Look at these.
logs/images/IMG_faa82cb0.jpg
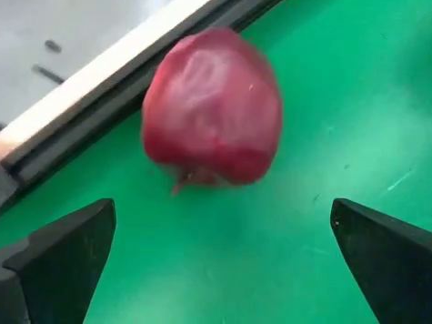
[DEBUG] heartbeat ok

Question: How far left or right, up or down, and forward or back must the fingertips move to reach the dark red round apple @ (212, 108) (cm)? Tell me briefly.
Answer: Roughly 0.5cm left, 3.5cm up and 2.2cm forward.

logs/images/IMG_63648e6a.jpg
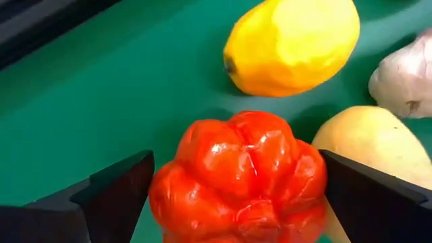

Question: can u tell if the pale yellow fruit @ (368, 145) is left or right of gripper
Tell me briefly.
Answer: Right, as far as I can tell.

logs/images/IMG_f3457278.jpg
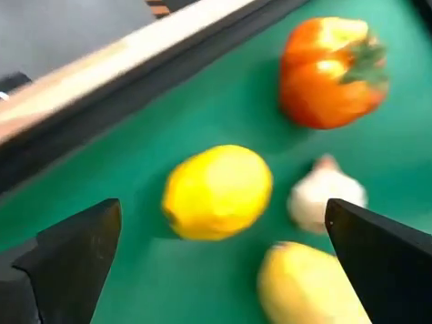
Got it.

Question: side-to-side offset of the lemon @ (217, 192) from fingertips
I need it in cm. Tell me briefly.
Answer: It comes to 0.2cm left.

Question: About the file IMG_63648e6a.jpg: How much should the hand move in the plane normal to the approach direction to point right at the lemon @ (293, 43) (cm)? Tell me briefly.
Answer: I'd say 1.8cm right and 5.6cm up.

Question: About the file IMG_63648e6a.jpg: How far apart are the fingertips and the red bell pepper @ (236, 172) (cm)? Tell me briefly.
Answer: 4.3cm from the fingertips.

